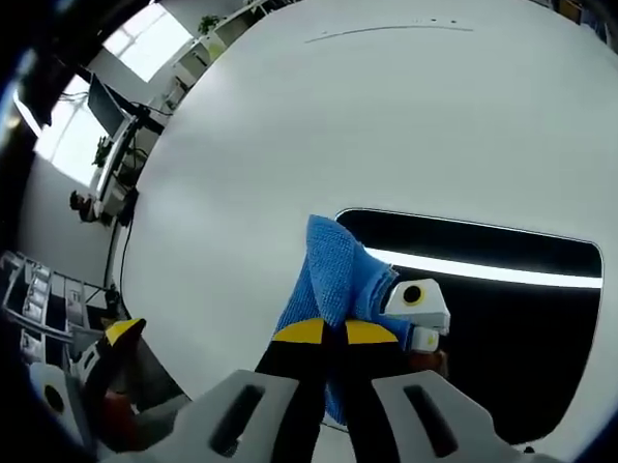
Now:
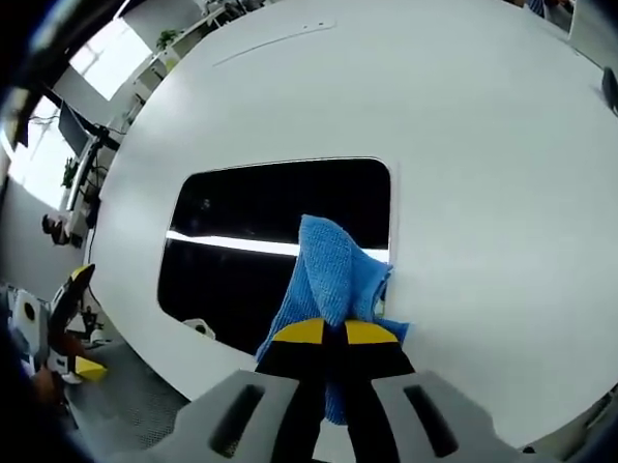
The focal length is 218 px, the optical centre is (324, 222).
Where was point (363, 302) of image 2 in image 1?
moved
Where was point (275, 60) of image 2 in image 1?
[424, 55]
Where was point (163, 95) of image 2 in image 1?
[226, 72]
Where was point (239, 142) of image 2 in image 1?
[439, 171]
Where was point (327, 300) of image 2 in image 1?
moved
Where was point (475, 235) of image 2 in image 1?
out of view
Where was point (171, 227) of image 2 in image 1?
hidden
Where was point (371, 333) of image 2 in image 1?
on the gripper
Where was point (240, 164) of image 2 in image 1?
[455, 212]
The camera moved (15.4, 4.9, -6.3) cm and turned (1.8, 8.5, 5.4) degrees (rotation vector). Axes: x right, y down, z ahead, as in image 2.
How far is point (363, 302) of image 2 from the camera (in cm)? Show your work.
Match in image 1: it moved, so can't triangulate
Estimated depth ~ 11.0 cm
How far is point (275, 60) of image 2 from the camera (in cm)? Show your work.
Match in image 1: (424, 55)
Lens distortion: too large to triangulate
Estimated depth ~ 27.6 cm
